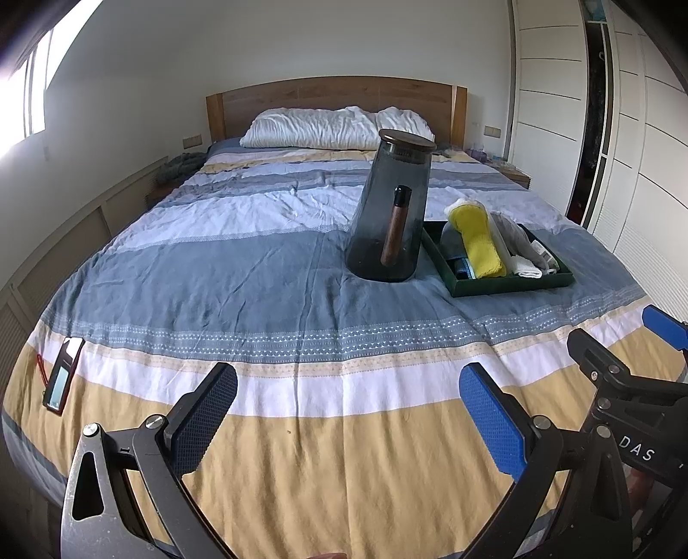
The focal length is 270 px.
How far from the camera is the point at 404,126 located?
1.216 metres

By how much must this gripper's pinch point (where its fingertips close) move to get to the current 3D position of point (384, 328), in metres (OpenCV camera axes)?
(0.052, 0.014, 0.229)

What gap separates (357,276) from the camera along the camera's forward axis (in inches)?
17.82

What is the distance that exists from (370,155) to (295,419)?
1320 millimetres

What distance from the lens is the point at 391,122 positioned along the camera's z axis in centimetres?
123.1

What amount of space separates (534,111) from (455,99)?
24.97 inches

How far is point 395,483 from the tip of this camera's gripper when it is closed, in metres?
0.175

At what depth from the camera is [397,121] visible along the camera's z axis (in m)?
1.230

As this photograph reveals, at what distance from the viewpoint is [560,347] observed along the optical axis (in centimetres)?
31.5

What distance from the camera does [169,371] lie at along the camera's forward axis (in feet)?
0.999

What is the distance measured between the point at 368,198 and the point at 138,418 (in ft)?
1.523

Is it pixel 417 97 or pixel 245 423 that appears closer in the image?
pixel 245 423

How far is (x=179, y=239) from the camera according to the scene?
23.39 inches

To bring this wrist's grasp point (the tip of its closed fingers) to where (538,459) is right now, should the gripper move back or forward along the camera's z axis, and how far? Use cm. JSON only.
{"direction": "back", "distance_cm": 8.2}

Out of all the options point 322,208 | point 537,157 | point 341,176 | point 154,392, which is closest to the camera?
point 154,392

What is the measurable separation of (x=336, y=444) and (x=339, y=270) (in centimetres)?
29.7

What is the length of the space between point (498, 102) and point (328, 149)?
1.504 metres

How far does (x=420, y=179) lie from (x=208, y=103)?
6.080 feet

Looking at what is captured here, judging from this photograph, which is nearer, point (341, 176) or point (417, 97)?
point (341, 176)

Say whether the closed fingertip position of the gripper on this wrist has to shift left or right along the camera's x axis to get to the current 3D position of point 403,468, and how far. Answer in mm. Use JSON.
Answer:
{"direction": "right", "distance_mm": 58}

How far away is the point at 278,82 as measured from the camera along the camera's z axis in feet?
4.350

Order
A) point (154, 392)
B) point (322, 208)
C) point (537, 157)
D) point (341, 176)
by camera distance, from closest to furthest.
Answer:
point (154, 392), point (322, 208), point (341, 176), point (537, 157)

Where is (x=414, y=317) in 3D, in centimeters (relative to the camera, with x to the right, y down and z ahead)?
(9.8, 3.4, 37.6)

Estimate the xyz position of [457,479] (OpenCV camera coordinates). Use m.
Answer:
(0.112, 0.188, 0.204)

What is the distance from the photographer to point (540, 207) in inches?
28.70

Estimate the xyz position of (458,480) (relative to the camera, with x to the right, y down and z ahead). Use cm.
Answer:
(11.3, 18.8, 20.3)

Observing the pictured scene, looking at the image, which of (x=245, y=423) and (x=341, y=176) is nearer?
(x=245, y=423)
